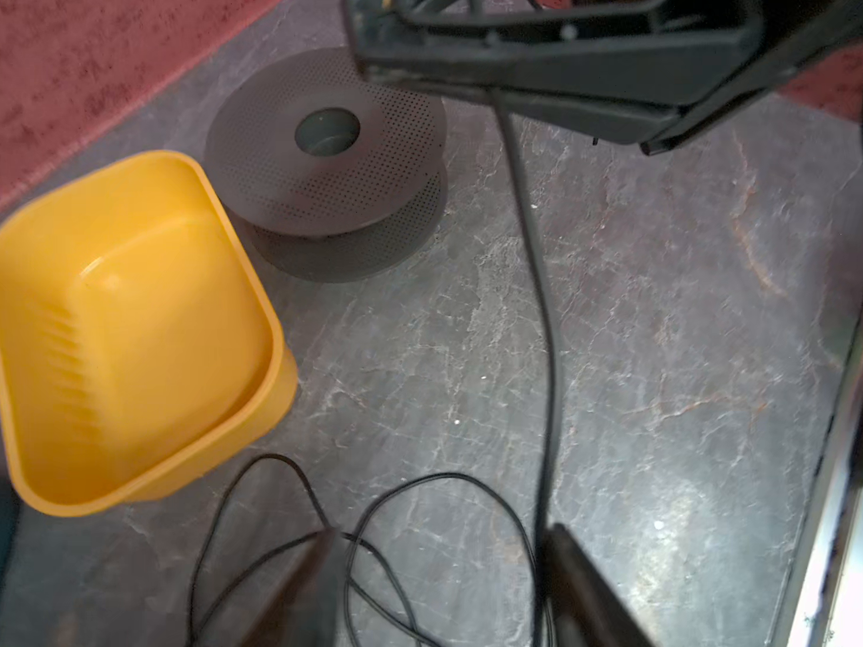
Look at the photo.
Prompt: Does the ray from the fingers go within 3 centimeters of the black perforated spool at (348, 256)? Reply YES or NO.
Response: NO

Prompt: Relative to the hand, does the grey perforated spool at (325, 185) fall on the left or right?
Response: left

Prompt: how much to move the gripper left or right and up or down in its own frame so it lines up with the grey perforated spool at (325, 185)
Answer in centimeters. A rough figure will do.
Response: left 9 centimeters, then up 4 centimeters

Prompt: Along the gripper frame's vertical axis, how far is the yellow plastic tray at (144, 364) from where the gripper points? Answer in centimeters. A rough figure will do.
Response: down 8 centimeters

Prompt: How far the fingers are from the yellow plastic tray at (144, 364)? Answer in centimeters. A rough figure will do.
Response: 33 centimeters

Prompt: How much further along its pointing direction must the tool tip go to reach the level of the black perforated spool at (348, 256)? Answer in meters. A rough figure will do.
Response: 0.28 meters

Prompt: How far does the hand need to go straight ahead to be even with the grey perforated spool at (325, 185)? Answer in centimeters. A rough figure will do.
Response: 26 centimeters

